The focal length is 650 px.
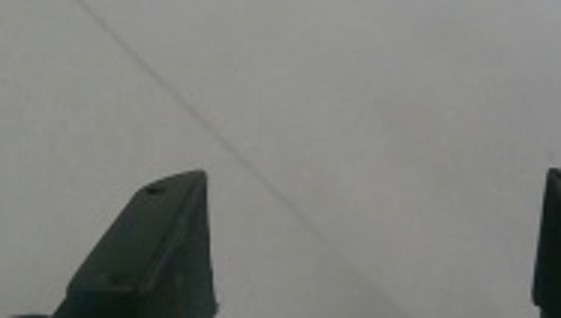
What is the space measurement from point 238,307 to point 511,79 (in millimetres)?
101

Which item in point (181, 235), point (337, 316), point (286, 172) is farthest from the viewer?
point (286, 172)

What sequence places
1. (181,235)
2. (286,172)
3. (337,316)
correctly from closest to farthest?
1. (181,235)
2. (337,316)
3. (286,172)

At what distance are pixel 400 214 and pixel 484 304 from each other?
0.031 meters

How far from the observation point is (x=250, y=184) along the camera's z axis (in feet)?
0.582

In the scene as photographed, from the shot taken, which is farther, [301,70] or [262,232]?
[301,70]

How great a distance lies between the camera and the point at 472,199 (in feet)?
0.549

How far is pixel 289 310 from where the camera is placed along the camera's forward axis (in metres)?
0.157

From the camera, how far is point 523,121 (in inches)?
7.02

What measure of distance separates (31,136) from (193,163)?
0.168 ft

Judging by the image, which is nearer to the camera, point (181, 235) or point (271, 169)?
point (181, 235)

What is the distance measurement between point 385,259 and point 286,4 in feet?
0.310

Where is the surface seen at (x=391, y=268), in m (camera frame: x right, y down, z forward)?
(0.028, 0.027, 0.160)

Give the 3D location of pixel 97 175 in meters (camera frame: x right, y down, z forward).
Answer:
(-0.051, 0.005, 0.185)

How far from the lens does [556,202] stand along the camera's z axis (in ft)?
0.292

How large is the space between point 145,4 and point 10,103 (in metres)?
0.054

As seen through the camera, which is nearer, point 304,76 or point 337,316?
point 337,316

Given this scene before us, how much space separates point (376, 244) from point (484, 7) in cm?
8.9

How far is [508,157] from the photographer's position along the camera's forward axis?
6.80 inches

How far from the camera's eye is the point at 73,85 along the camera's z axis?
0.672ft

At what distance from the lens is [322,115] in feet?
0.616

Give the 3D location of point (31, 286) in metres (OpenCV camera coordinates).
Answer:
(-0.063, 0.033, 0.169)

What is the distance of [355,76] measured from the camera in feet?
0.637
